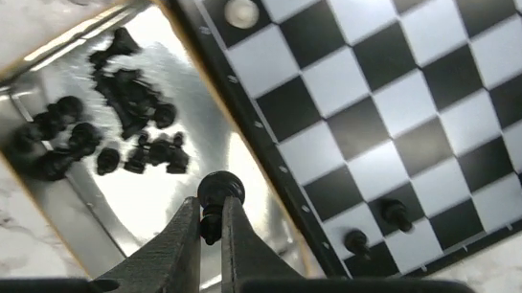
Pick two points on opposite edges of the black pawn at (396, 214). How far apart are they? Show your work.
True size ≈ 2.5 cm
Endpoints: (382, 203), (412, 226)
Size in the image = √((412 - 382)² + (226 - 203)²) = 38 px
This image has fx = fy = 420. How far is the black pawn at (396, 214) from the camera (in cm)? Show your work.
Distance from the camera = focal length × true size / size in the image = 420 × 2.5 / 38 = 27.6 cm
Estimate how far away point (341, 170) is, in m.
0.264
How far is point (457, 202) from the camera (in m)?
0.273
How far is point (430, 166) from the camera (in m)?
0.264
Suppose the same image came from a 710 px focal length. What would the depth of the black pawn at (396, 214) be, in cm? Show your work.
Distance from the camera = focal length × true size / size in the image = 710 × 2.5 / 38 = 46.7 cm
